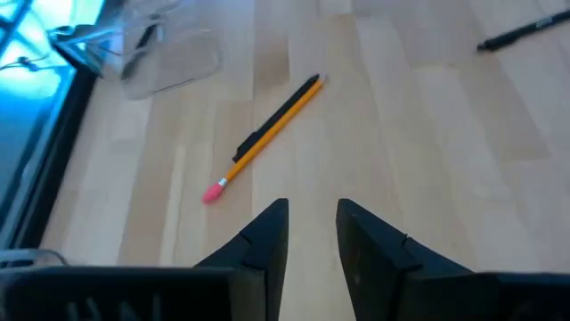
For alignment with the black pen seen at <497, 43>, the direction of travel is right.
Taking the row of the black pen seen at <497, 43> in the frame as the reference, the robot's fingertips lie below it.
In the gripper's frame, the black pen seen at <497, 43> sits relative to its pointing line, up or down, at 7 centimeters up.
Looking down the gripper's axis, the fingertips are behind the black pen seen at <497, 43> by 25 centimeters.
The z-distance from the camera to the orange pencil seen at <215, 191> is 30 centimeters.
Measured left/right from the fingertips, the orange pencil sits 9 centimeters left.
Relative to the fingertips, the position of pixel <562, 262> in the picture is lower.
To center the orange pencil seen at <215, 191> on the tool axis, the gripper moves 9 centimeters left and 7 centimeters down.
